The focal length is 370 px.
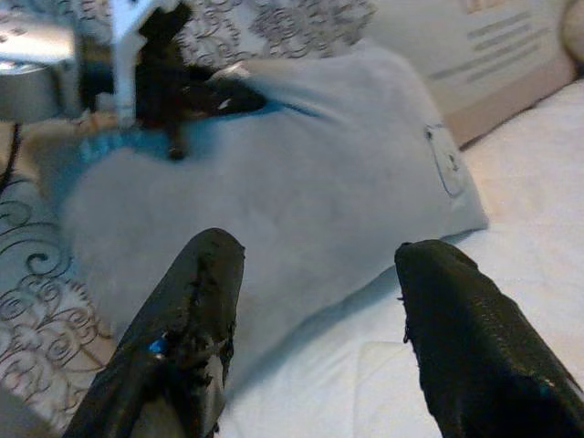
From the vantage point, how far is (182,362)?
0.061m

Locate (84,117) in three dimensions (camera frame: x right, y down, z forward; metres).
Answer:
(-0.159, -0.075, 0.282)

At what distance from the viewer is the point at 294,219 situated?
1.006 ft

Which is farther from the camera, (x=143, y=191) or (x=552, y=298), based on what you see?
(x=552, y=298)

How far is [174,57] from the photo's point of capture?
0.274 m

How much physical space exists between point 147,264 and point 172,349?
0.235m

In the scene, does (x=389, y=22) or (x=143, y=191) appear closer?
(x=143, y=191)

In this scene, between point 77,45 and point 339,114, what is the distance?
201 millimetres

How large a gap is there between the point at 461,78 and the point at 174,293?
0.609 m

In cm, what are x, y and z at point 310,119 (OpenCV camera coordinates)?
(1.6, -8.2, 31.6)

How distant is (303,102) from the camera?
313 millimetres

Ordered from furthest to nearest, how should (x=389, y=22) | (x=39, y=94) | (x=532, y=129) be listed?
(x=532, y=129), (x=389, y=22), (x=39, y=94)

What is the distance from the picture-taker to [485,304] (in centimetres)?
6.7

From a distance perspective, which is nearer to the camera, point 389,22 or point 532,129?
point 389,22

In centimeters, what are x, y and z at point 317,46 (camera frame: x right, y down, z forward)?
(2.8, -19.1, 42.0)

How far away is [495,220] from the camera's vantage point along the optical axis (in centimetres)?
44.1

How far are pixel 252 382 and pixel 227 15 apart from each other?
348 millimetres

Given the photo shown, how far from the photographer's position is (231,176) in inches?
11.37

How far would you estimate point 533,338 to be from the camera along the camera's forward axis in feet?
0.203

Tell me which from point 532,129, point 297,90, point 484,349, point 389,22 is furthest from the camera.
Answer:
point 532,129

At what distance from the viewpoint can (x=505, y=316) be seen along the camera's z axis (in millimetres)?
65

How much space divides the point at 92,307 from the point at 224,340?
10.63 inches

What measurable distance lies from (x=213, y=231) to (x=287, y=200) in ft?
0.698
